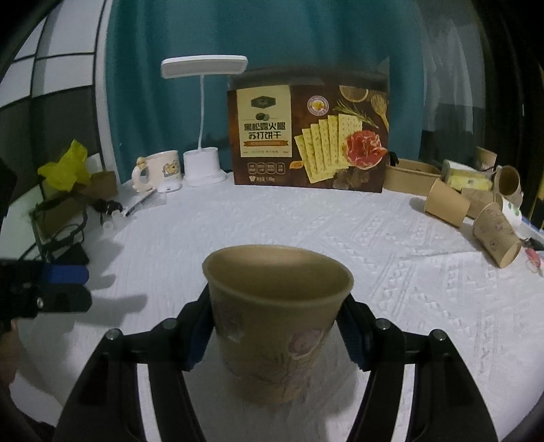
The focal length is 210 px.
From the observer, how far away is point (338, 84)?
31.2cm

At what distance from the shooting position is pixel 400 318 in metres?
0.152

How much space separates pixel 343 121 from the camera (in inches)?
13.69

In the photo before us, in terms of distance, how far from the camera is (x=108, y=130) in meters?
0.460

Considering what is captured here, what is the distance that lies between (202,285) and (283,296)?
0.380 feet

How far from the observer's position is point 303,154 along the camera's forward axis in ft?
1.309

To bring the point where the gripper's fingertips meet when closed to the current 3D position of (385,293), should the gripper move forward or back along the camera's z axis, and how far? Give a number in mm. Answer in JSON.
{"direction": "forward", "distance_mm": 51}

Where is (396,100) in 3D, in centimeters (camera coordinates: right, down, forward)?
(28.8, -30.2, 36.4)

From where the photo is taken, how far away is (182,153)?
553 mm

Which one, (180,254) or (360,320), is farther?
(180,254)

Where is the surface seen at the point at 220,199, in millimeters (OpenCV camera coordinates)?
(-106, -55, 391)

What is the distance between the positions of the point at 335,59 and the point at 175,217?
1.719 feet

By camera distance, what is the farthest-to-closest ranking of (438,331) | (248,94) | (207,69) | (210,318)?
(248,94) → (207,69) → (210,318) → (438,331)

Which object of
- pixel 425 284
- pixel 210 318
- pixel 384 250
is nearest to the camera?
pixel 210 318

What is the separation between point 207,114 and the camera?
1.606 ft

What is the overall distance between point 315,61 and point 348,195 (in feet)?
1.139

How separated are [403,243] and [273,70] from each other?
38.0 centimetres

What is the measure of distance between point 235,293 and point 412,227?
314mm

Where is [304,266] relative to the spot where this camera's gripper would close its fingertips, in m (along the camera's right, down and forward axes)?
(0.015, -0.016, -0.018)

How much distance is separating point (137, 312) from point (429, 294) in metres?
0.302

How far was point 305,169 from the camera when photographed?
41.4cm

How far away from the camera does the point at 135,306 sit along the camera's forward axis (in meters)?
0.169

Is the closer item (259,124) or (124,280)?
(124,280)

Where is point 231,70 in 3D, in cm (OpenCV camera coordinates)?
(-8.2, -29.5, 30.3)

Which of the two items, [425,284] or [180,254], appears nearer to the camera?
[425,284]

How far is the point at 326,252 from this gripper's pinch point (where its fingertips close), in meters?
0.130

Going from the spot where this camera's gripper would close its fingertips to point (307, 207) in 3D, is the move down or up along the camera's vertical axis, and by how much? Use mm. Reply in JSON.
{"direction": "up", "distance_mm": 72}
